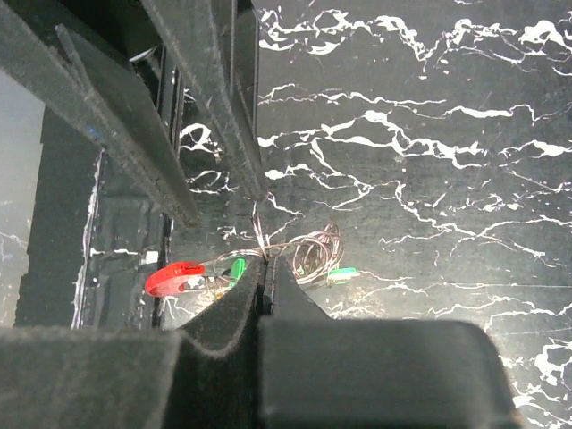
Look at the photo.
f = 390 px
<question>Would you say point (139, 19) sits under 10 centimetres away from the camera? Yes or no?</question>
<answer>No</answer>
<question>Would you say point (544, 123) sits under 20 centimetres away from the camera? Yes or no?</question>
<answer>No</answer>
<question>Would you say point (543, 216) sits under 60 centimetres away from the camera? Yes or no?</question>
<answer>Yes</answer>
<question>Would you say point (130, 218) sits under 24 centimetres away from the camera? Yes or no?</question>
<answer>No</answer>
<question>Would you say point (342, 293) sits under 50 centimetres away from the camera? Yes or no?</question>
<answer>Yes</answer>
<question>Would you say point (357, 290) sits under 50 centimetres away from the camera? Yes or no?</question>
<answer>Yes</answer>
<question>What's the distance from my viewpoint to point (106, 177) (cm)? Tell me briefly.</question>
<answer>It's roughly 35.7 centimetres from the lens.</answer>
